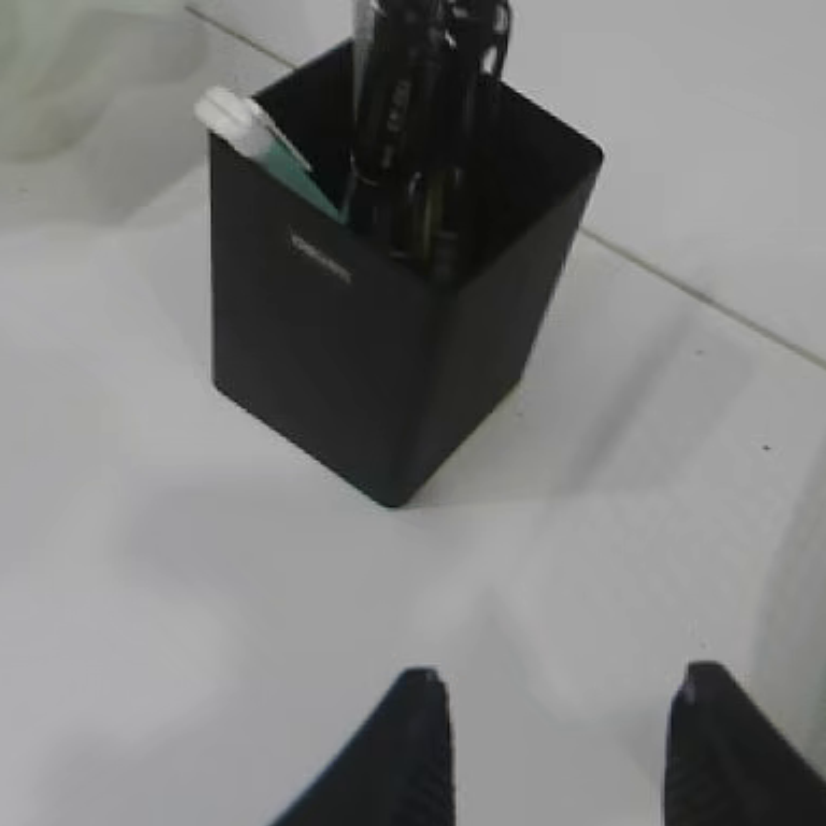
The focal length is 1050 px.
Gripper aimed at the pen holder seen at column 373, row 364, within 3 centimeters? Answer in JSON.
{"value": false}

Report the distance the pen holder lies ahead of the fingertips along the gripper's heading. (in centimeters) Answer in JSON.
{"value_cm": 16.3}

